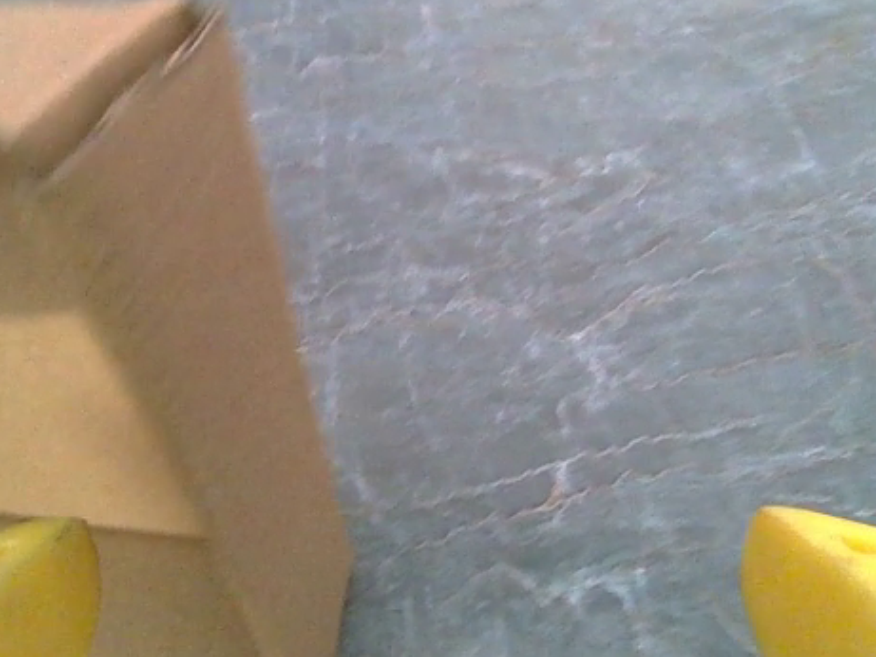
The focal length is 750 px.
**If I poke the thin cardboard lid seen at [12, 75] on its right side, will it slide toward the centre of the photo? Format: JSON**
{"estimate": "no"}

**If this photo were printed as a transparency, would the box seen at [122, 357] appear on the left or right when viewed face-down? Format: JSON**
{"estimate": "right"}

